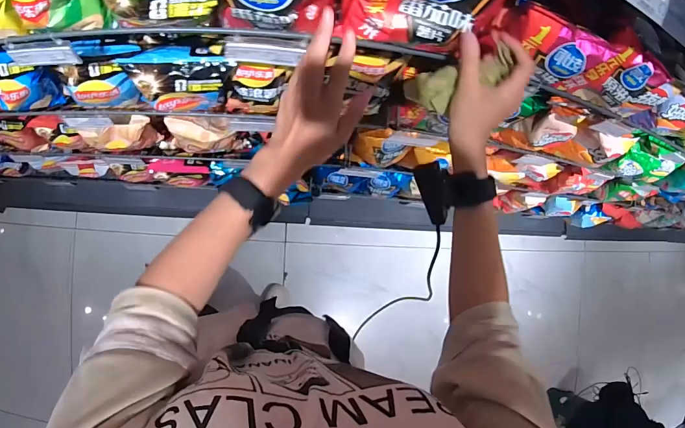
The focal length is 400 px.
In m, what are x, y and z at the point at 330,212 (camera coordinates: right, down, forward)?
(-0.040, -0.004, 1.352)

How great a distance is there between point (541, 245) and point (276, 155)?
169.4 cm

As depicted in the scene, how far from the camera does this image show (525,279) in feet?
5.74

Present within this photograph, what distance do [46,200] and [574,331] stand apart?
2491 millimetres

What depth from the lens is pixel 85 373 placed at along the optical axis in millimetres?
223

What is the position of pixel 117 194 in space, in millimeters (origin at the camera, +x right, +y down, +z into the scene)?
(-713, -64, 1123)

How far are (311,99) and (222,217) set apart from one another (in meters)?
0.14

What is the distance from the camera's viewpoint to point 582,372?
1.78 meters

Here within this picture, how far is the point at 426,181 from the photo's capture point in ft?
1.47

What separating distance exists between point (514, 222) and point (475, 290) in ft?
4.08

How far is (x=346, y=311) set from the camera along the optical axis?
158.0 cm

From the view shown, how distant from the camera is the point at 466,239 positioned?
419 mm

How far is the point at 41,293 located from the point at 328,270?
1174 mm

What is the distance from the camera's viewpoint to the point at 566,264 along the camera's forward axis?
1.85 metres

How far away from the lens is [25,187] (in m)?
1.03

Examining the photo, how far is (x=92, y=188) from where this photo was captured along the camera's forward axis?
110.4 centimetres

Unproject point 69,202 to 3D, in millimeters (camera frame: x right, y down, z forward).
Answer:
(-919, -41, 1121)

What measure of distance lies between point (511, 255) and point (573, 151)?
1.03m
